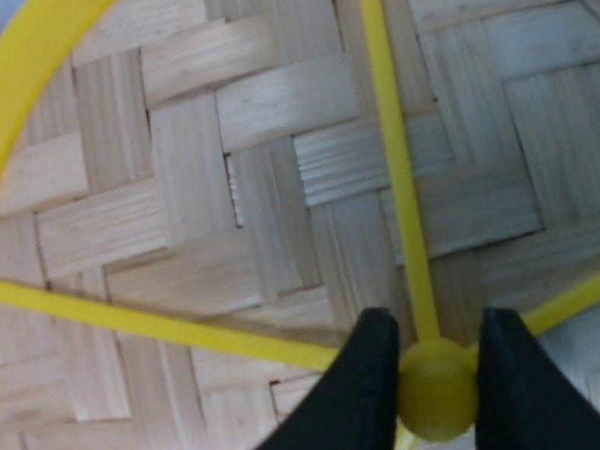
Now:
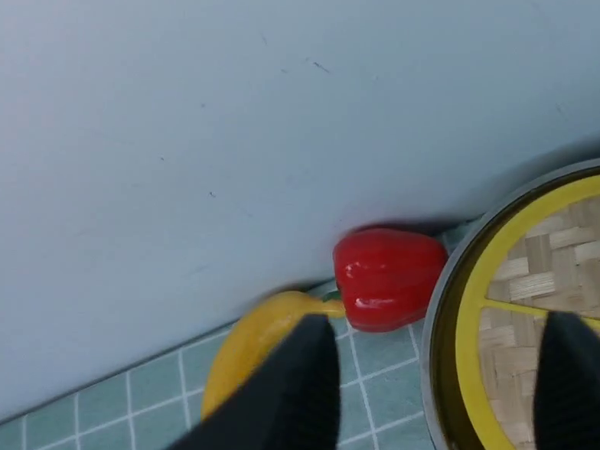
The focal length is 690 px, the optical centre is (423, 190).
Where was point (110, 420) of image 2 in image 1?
out of view
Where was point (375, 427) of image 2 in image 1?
out of view
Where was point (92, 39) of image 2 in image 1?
out of view
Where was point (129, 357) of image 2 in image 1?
out of view
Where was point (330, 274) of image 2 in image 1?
out of view
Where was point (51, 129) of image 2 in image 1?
out of view
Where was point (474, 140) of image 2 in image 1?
out of view
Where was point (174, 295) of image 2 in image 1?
out of view
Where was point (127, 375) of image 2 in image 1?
out of view
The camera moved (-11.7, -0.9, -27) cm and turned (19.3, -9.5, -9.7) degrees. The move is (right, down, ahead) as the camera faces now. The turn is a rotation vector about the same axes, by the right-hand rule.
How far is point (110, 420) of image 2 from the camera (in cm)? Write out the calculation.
Same point in image 1: out of view, so can't triangulate
Depth ≈ 57.4 cm
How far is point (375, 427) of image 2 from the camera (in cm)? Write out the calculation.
Same point in image 1: out of view, so can't triangulate
Depth ≈ 51.4 cm
